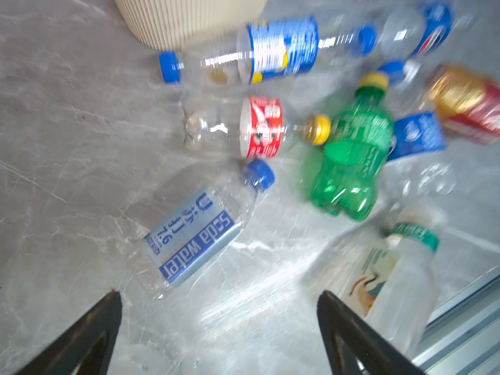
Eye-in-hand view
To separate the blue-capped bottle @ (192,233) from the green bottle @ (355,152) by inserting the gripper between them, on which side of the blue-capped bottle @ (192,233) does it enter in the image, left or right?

right

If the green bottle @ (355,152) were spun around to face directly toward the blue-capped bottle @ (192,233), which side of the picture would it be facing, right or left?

left

